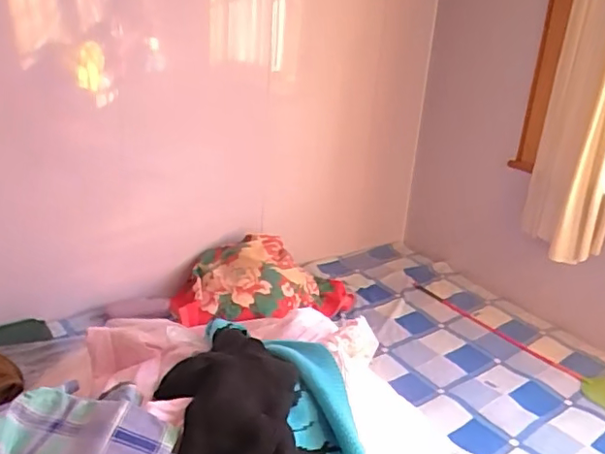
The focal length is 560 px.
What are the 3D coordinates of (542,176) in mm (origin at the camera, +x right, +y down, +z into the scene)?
(711, -150, 1616)

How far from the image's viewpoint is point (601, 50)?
1.37m

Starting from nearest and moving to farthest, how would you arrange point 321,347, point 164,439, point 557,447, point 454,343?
point 164,439 < point 321,347 < point 557,447 < point 454,343

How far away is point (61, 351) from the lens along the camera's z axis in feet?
4.09

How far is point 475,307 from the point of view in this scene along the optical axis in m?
1.63

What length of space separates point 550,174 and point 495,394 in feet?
2.26

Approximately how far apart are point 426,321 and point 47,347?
38.37 inches

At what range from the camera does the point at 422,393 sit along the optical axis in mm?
1274

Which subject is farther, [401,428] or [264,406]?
[401,428]

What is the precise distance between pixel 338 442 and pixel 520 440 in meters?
0.50

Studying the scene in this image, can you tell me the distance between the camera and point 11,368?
117.9cm

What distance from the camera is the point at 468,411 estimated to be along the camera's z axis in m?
1.21

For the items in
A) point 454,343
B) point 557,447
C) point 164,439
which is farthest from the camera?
point 454,343

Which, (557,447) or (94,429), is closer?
(94,429)

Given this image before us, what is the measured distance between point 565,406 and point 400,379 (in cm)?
37.4

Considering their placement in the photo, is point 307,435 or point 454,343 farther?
point 454,343

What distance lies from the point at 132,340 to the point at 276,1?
1.76 metres

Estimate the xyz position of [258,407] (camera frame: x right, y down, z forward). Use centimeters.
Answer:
(-6.2, 25.8, 79.8)

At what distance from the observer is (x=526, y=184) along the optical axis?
161.1cm

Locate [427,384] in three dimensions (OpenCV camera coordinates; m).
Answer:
(0.294, 0.371, 1.299)

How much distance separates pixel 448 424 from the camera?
1.16m

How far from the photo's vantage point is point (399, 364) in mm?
1377

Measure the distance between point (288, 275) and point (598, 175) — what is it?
0.87 m
